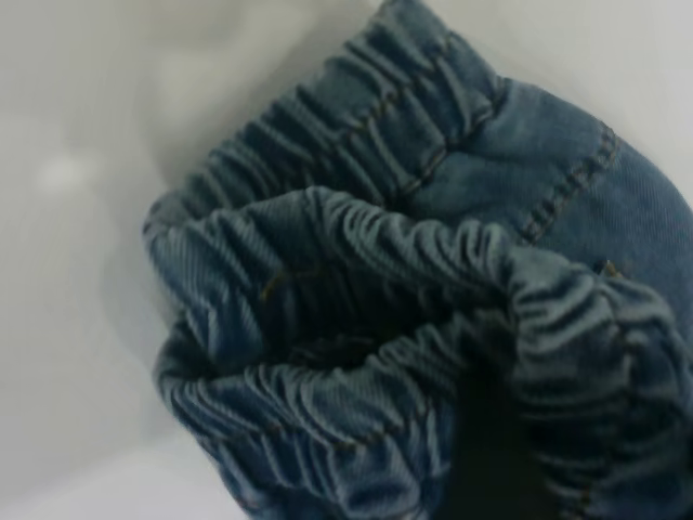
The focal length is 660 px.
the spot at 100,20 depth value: 7 in.
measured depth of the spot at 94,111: 7 in.
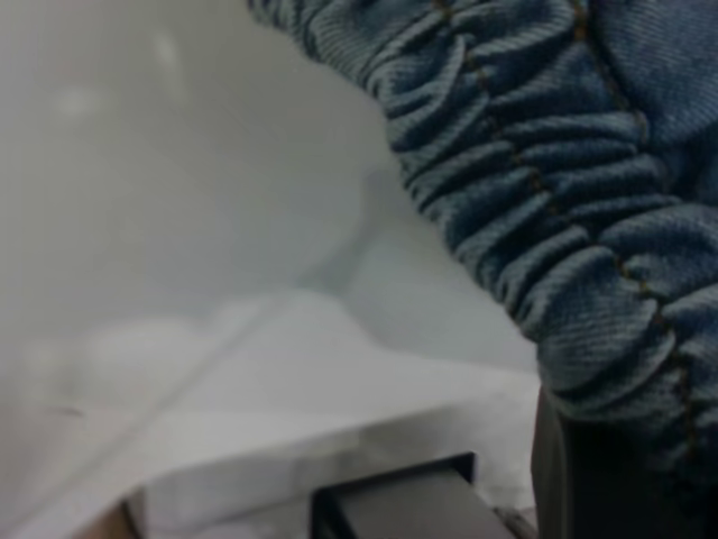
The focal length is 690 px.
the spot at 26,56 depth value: 8 in.
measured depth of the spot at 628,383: 4 in.
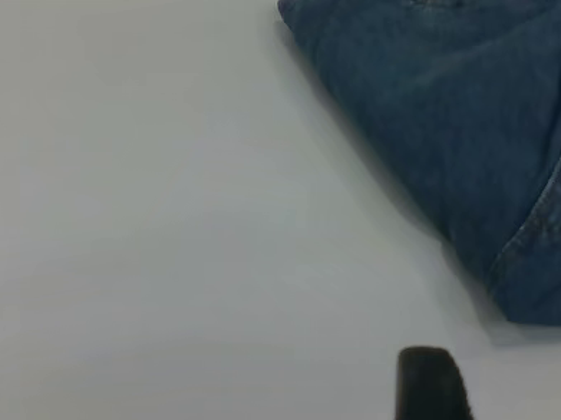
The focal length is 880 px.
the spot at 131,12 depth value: 23 in.
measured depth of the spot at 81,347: 18 in.
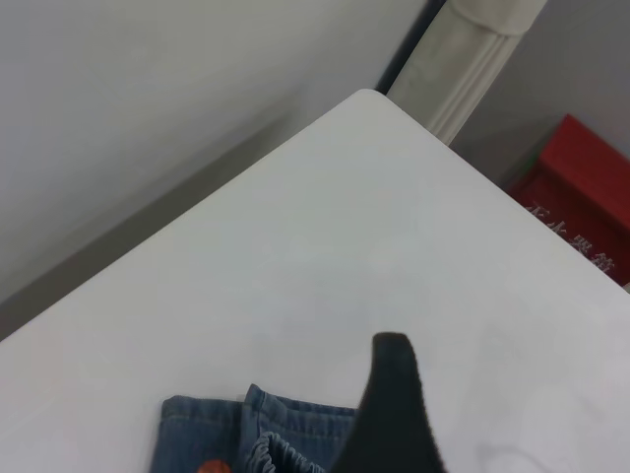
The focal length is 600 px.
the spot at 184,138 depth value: 25 in.
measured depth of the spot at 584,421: 25 in.
